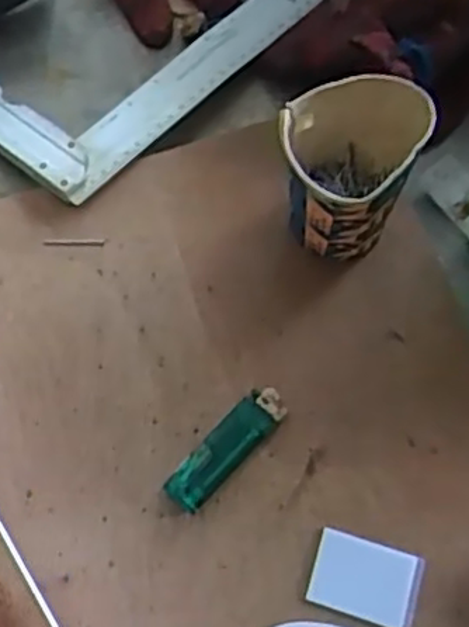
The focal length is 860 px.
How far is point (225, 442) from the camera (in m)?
0.466
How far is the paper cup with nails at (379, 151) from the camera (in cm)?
49.2
